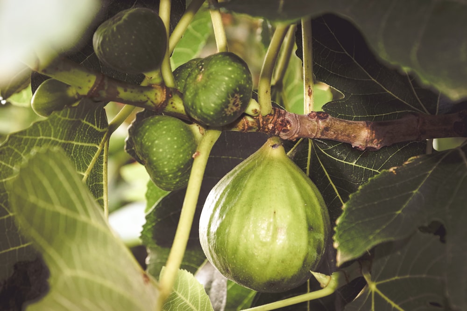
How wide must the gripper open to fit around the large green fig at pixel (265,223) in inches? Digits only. 2.0
